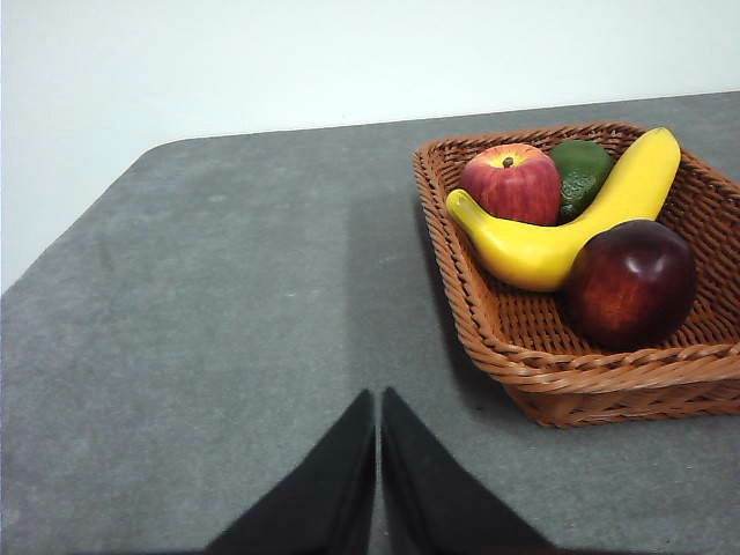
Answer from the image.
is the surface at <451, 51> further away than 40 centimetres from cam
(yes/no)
yes

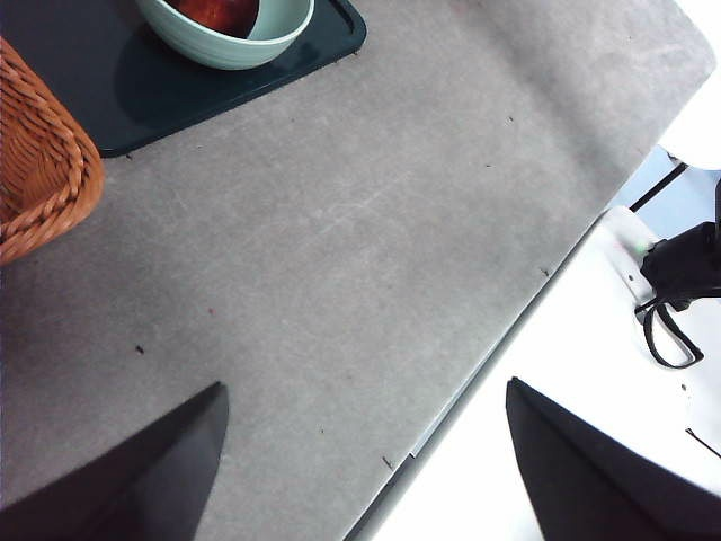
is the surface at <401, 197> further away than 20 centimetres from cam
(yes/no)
yes

